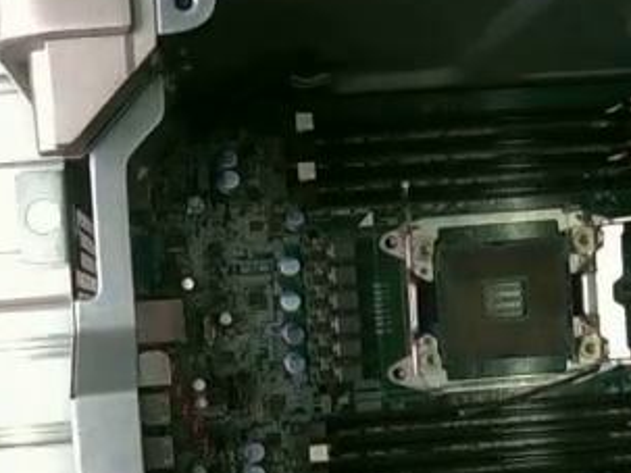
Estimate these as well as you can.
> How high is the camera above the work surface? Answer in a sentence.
The camera is at 36.7 centimeters.
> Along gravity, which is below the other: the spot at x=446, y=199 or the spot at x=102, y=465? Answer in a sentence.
The spot at x=446, y=199 is lower.
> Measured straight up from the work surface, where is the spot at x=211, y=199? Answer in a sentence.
Its height is 1.6 centimeters.
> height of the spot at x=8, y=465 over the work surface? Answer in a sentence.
Its height is 0.0 centimeters.
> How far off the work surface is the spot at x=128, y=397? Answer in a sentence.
It's 16.5 centimeters up.
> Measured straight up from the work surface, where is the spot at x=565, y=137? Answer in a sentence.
Its height is 1.8 centimeters.
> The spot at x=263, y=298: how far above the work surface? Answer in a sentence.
Its height is 1.7 centimeters.
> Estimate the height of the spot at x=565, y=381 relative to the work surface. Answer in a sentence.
It's 1.8 centimeters up.
